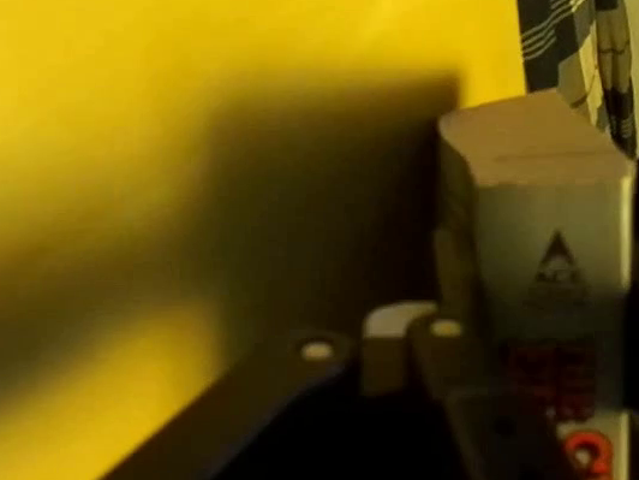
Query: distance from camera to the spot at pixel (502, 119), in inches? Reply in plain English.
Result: Close to 7.4 inches.
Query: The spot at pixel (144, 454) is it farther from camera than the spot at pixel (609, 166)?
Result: No
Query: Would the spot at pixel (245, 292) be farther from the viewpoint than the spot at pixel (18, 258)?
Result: Yes
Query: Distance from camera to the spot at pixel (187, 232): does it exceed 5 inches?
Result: Yes
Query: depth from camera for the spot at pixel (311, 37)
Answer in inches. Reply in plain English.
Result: 7.3 inches.
